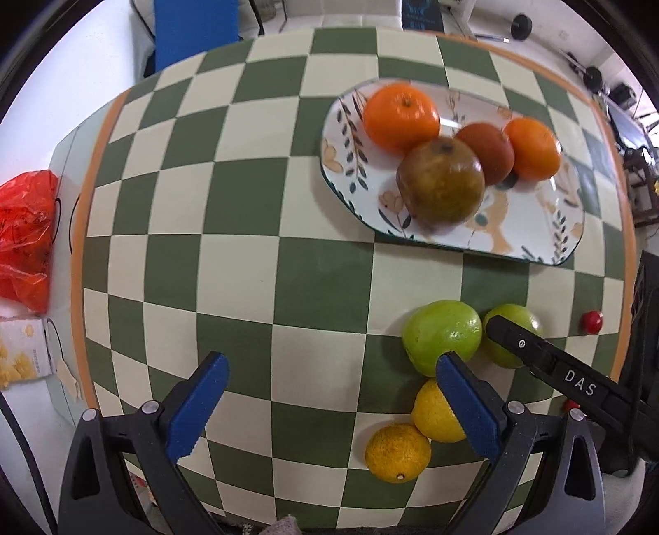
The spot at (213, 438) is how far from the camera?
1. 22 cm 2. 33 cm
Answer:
1
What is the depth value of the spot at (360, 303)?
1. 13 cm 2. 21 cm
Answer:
2
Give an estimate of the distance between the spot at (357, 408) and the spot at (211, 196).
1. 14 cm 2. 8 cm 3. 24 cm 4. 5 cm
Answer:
3
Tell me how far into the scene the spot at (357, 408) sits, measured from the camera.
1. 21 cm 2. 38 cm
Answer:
1
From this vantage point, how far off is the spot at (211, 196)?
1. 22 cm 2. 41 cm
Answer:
1
